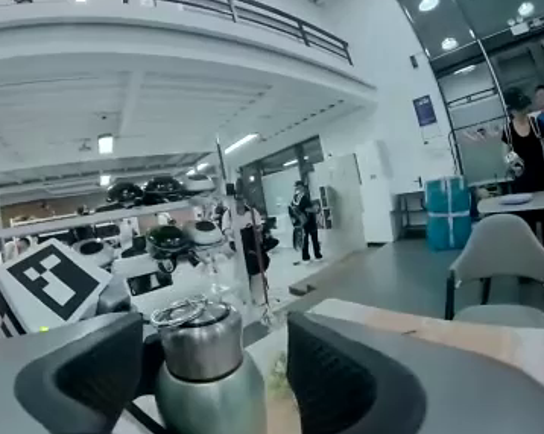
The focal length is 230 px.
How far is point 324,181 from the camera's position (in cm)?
452.9

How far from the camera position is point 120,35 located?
3.999 feet

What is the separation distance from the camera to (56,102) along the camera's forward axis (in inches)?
66.05

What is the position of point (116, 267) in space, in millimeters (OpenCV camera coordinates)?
(-1092, 390, 1380)

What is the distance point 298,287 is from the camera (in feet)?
10.043

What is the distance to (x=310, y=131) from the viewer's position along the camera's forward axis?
16.445 ft

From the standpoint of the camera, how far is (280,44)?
223.4 centimetres

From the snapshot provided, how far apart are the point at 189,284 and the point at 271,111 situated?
3.383 m

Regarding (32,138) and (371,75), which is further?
(371,75)

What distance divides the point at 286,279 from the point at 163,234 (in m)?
2.389

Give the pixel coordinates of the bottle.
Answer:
[210, 407]

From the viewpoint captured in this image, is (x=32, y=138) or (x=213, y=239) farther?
(x=32, y=138)

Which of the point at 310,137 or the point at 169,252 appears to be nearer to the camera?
the point at 169,252

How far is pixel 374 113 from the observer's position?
156.70 inches

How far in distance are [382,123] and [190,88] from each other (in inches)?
130.90

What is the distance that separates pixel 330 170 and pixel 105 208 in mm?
3914

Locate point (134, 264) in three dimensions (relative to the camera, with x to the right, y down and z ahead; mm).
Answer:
(-1040, 391, 1544)

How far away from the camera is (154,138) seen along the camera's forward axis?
12.156ft
